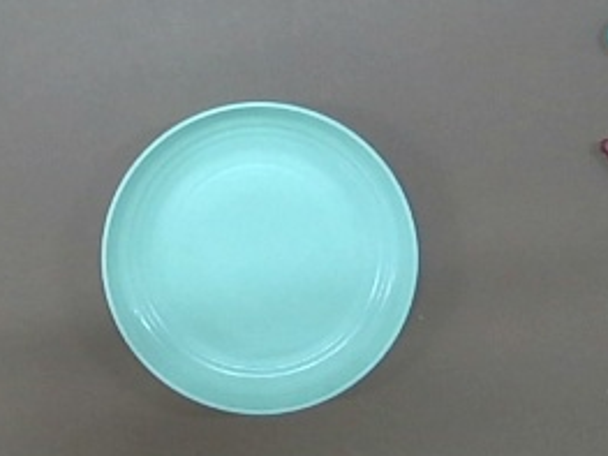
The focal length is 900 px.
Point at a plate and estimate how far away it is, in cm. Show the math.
Location: (262, 246)
Edges: (102, 258), (417, 258)
Apparent size = 417 - 102 = 315 px
Real size ~ 19.6 cm
Depth = focal length * real size / apparent size = 900 * 19.6 / 315 = 56.0 cm
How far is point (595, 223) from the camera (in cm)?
58.1
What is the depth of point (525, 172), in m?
0.579
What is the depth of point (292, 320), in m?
0.580
